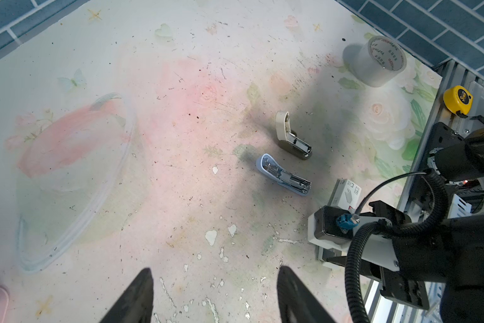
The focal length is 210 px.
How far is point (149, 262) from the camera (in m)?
0.308
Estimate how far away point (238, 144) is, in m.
0.384
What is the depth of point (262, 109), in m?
0.415
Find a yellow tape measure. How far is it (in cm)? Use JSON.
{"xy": [457, 95], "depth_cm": 47.7}
